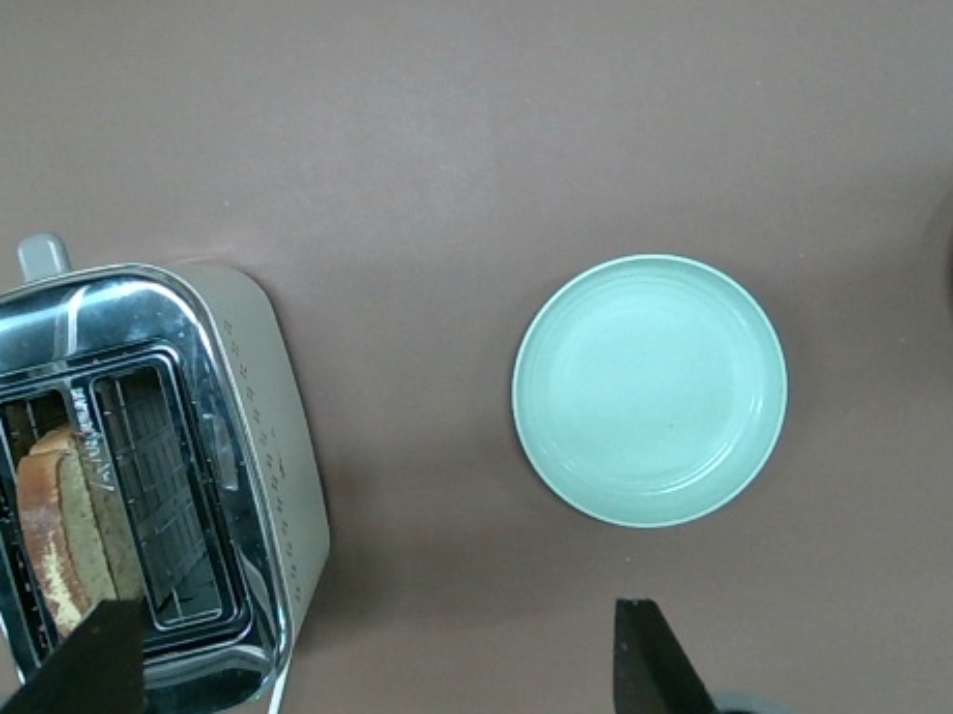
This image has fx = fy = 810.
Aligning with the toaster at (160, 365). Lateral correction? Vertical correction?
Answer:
Roughly 13.1 cm to the left and 1.3 cm up.
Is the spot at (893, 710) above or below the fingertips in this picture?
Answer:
The spot at (893, 710) appears below the fingertips in the picture.
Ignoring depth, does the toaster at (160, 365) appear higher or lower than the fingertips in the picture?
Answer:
The toaster at (160, 365) is higher in the picture.
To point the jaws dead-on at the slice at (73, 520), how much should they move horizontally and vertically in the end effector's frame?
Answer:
Aligning the claw with the slice at (73, 520) in the gripper frame takes 16.4 cm to the left and 5.9 cm down.
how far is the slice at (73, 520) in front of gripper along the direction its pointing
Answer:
Roughly 22.1 cm.
